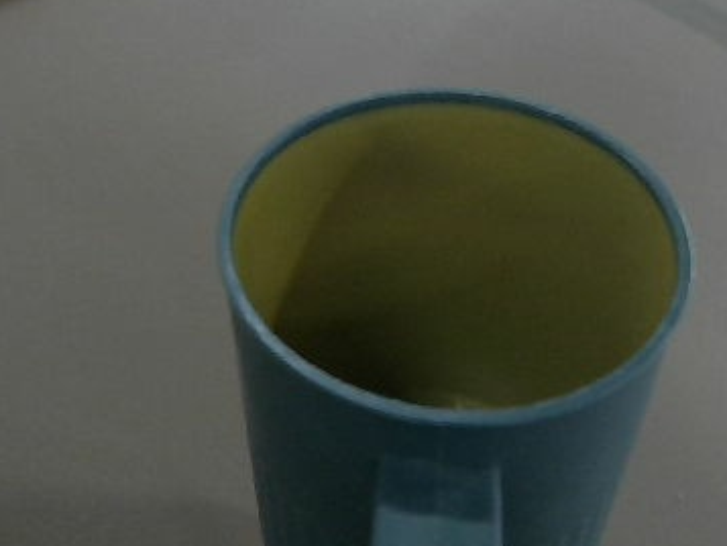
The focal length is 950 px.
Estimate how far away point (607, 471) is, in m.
0.15
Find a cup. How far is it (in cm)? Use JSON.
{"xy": [404, 481], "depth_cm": 12.7}
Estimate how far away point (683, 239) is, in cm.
15.7
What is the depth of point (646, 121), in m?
0.60
